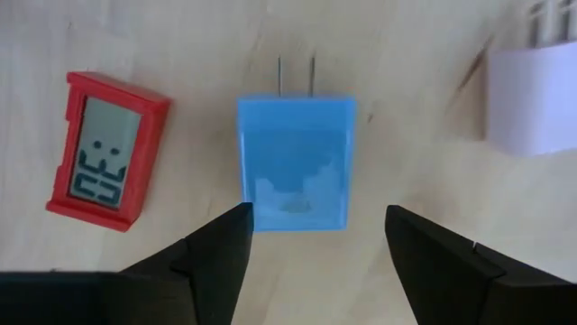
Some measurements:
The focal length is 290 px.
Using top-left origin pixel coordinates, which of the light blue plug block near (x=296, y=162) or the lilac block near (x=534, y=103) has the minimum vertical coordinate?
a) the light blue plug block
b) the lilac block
b)
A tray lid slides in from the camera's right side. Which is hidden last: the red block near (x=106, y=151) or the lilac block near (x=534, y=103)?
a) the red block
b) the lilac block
a)
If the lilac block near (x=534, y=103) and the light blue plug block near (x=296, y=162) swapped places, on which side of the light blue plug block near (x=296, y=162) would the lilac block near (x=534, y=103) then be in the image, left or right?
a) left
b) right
a)
